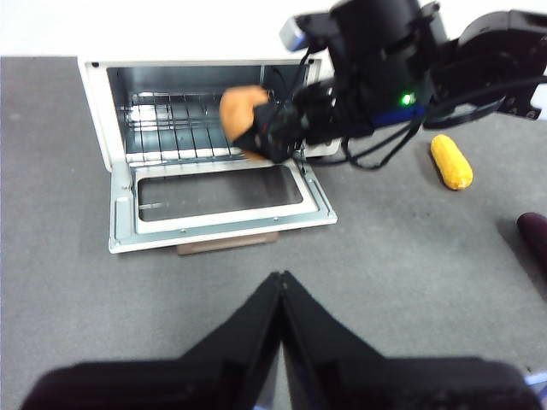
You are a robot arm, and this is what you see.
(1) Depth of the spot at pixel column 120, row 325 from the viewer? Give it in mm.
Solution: 440 mm.
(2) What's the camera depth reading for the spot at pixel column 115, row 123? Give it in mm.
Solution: 506 mm.
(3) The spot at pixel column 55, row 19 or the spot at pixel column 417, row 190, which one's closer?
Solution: The spot at pixel column 417, row 190.
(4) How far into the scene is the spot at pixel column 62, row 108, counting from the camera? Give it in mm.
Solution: 689 mm.
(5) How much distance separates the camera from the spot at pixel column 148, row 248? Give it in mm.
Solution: 463 mm.
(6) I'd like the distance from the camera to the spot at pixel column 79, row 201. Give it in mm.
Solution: 555 mm.
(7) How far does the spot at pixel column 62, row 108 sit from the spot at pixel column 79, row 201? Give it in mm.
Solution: 234 mm.
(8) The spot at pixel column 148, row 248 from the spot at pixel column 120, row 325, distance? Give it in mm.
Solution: 90 mm.
